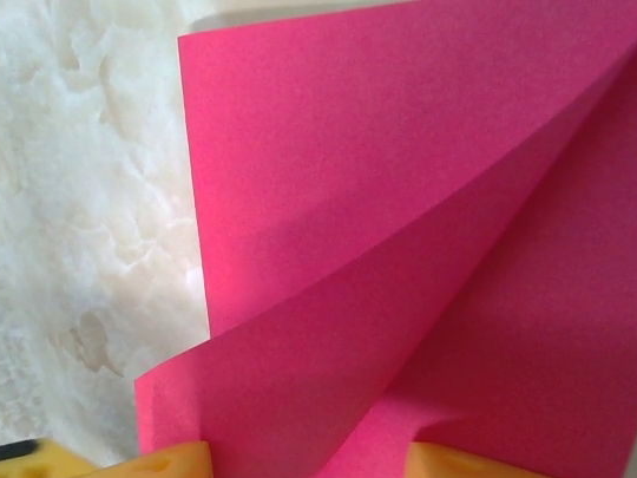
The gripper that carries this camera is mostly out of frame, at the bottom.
Query: quick check: the paper @ column 451, row 174 left or right of the tool tip
Result: right
Query: Please report the up or down distance, in the wrist camera image, between the gripper's pointing line and the paper @ column 451, row 174. [inches] No need to be exact.
Result: 2 in up
Query: So how far away from us is the paper @ column 451, row 174 in this picture (inches)? No need to be exact.
Result: 3 in
